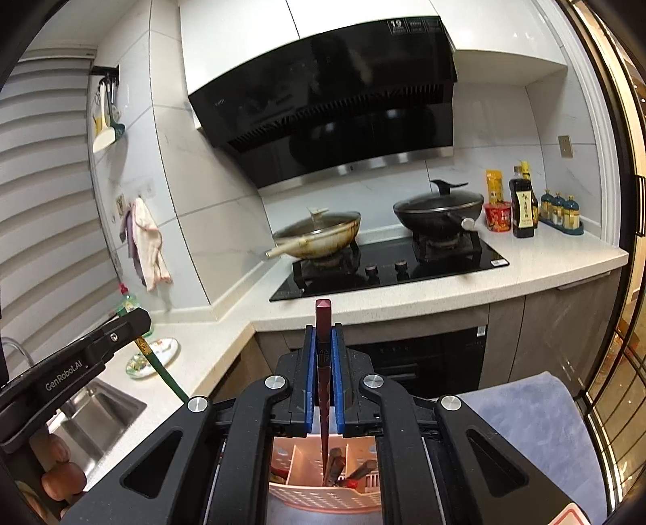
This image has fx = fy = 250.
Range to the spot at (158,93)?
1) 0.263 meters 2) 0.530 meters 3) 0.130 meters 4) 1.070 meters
2)
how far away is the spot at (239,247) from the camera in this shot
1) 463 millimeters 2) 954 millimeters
2)
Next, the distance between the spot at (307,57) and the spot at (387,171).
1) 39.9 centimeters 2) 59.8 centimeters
2)
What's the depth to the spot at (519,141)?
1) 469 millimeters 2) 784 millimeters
2)
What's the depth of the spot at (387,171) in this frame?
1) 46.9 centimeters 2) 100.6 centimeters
2)
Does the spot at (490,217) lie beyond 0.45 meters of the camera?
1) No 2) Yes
2)
